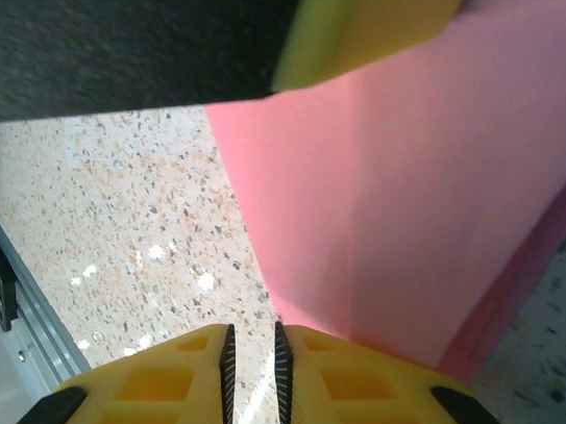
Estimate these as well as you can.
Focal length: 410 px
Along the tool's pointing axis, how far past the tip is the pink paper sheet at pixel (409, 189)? 0.6 cm.
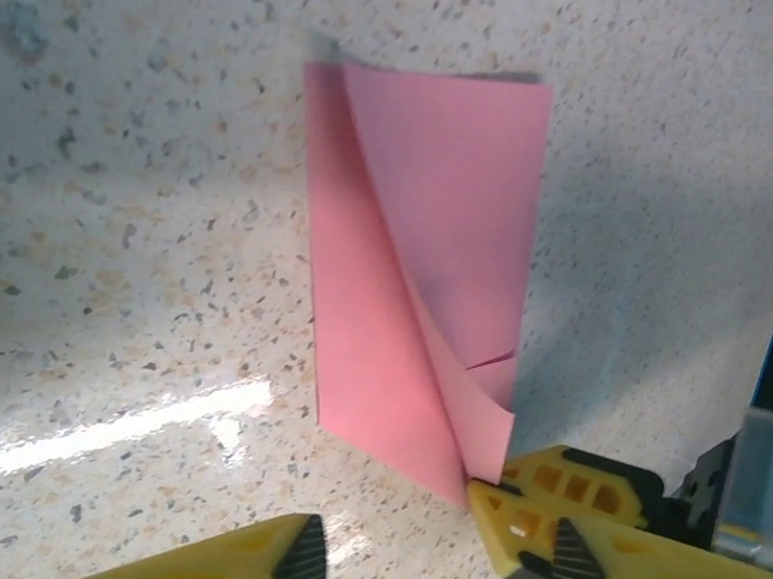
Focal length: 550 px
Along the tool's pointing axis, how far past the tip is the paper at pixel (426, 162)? 10.1 cm.
